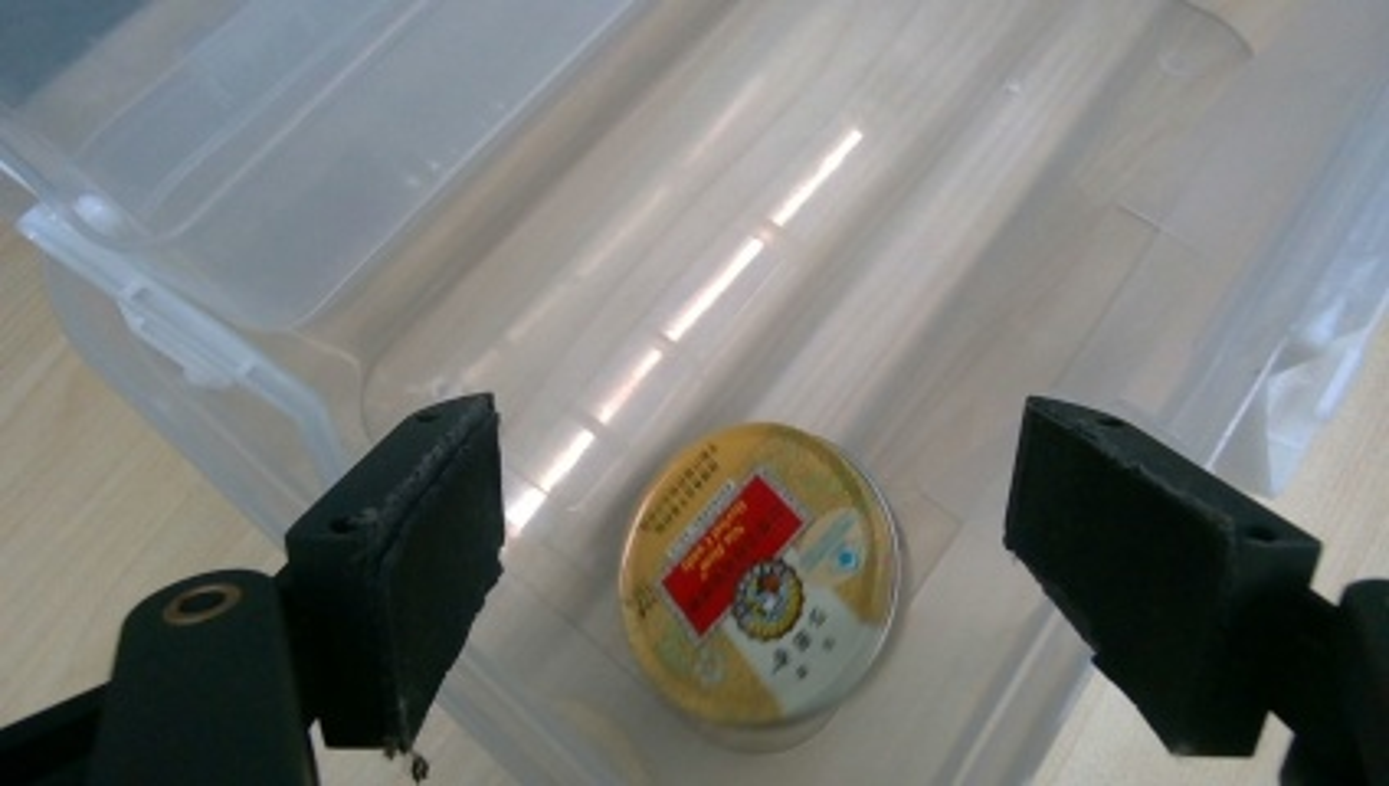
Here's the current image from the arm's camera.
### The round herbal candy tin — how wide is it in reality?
Roughly 7.0cm.

